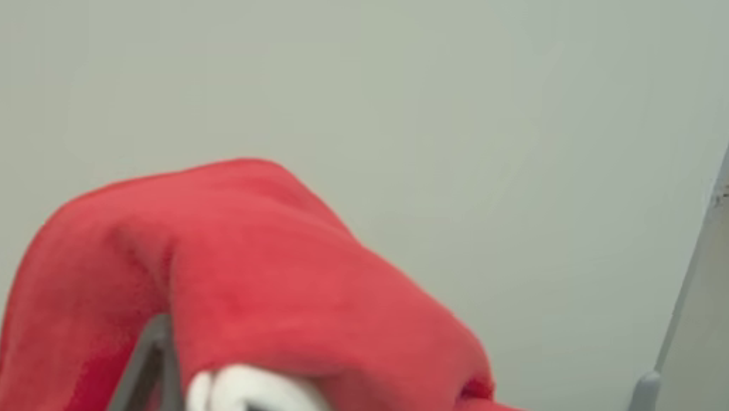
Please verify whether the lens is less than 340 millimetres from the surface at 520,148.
No.
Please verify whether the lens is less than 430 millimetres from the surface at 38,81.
No.
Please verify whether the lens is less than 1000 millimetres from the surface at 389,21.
Yes.
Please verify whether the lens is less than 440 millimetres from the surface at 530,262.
No.
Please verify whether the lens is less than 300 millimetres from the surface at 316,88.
No.
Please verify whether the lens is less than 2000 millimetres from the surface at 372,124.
Yes.
